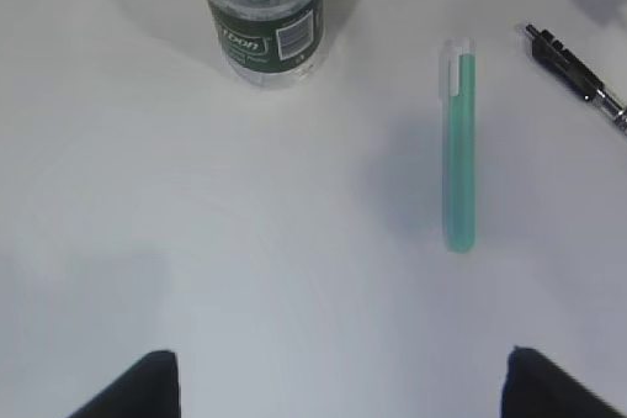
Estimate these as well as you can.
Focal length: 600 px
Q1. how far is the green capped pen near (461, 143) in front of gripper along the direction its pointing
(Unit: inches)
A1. 9.6

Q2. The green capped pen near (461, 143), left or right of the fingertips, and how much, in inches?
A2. 2.8 right

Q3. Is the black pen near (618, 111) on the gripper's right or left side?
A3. right

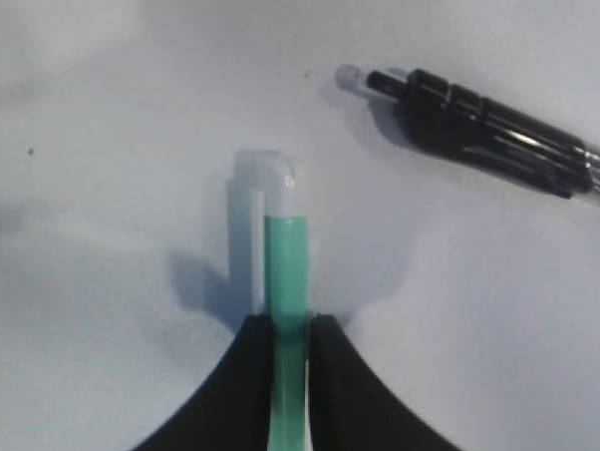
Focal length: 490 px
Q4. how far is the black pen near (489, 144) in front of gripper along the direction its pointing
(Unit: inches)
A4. 0.4

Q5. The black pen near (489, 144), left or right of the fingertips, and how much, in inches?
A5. 1.8 right

